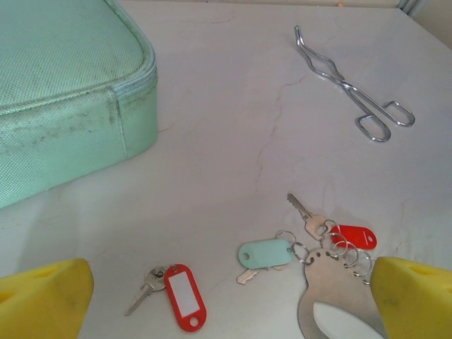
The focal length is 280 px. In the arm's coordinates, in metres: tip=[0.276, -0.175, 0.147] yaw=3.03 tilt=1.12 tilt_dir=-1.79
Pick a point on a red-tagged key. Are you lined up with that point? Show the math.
Red-tagged key: pixel (188, 308)
Spot straight below the gripper: (190, 330)
Offset right in the image ≈ -0.003 m
Offset up in the image ≈ 0.014 m
Image right, in the arm's axes = (cos(yaw), sin(yaw)) = (cos(3.03), sin(3.03)) = (-0.994, 0.111)
Image up, in the arm's axes = (-sin(yaw), cos(yaw)) = (-0.111, -0.994)
Move = offset right × image right + offset up × image up = -0.003 × (-0.994, 0.111) + 0.014 × (-0.111, -0.994) = (0.001, -0.014) m
Goal = tip + move = (0.276, -0.175) + (0.001, -0.014) = (0.277, -0.189) m
Distance to move = √(0.001² + (-0.014)²) = 0.014 m
Lined up (within 0.02 m)? 0.014 < 0.02, so yes
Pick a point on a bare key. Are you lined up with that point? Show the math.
Bare key: pixel (314, 222)
Spot straight below the gripper: (190, 330)
Offset right in the image ≈ 0.113 m
Offset up in the image ≈ 0.095 m
Image right, in the arm's axes = (cos(yaw), sin(yaw)) = (cos(3.03), sin(3.03)) = (-0.994, 0.111)
Image up, in the arm's axes = (-sin(yaw), cos(yaw)) = (-0.111, -0.994)
Move = offset right × image right + offset up × image up = 0.113 × (-0.994, 0.111) + 0.095 × (-0.111, -0.994) = (-0.123, -0.082) m
Goal = tip + move = (0.276, -0.175) + (-0.123, -0.082) = (0.153, -0.257) m
Distance to move = √((-0.123)² + (-0.082)²) = 0.148 m
Lined up (within 0.02 m)? 0.148 ≥ 0.02, so no
